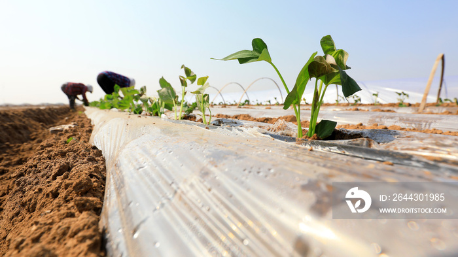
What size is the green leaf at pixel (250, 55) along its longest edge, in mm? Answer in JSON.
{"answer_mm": 89}

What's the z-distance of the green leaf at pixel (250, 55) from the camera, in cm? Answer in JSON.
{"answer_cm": 35.7}

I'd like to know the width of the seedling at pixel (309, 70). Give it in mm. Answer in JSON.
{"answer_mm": 212}

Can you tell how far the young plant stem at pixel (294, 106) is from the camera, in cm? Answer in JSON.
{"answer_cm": 39.3}

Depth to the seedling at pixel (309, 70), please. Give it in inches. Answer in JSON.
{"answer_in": 13.4}

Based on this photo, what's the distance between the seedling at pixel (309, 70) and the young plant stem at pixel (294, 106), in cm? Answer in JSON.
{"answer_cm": 7.1}

